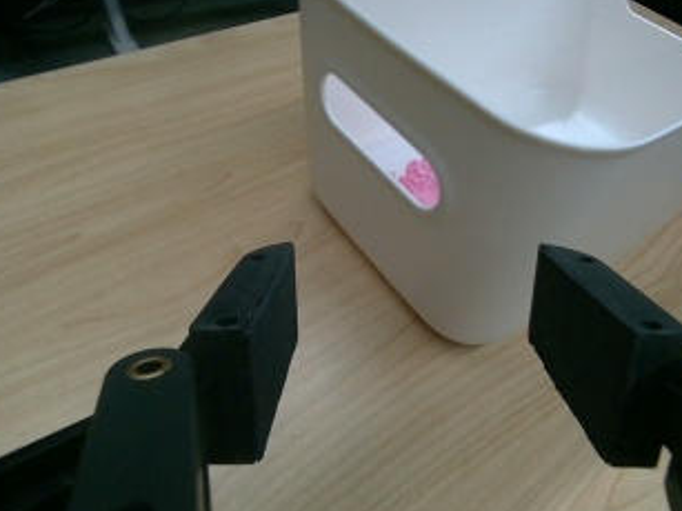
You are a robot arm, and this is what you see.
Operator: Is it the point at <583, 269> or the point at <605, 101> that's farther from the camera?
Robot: the point at <605, 101>
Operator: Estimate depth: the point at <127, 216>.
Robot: approx. 298 mm
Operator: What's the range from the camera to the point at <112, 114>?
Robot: approx. 353 mm
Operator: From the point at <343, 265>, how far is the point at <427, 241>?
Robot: approx. 84 mm
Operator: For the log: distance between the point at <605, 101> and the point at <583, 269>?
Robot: approx. 334 mm
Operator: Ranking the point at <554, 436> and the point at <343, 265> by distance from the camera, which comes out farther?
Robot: the point at <343, 265>
